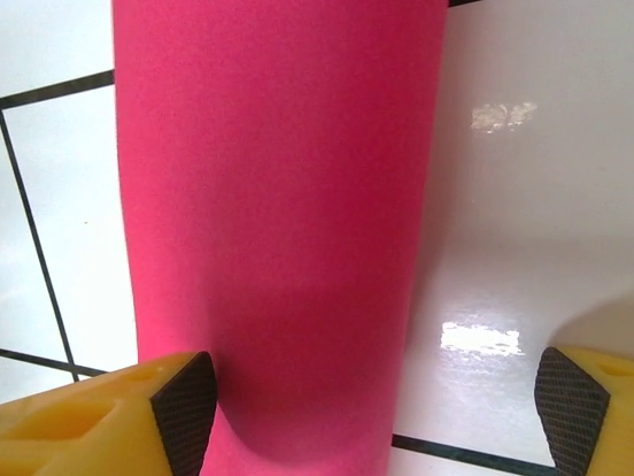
[request] Which way is the pink paper sheet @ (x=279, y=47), left or right of the gripper jaws?
A) left
B) right
[reply] A
[request] Compute the distance along the gripper's forward axis from the finger tips to the pink paper sheet. Measure in centimeters.
[reply] 0.7 cm
